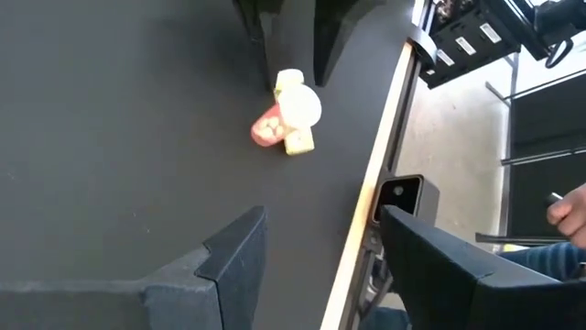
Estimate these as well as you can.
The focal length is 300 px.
farther one between the point at (441, 102) and the point at (256, 186) = point at (441, 102)
the point at (68, 155) camera distance (centimetres) = 17
the point at (345, 277) range from camera (centimetres) = 25
distance the point at (240, 227) to the point at (258, 198) (centimetres) = 14
distance camera to the point at (114, 36) (centimetres) = 19
the point at (345, 277) → the point at (441, 102) length (centimetres) = 180
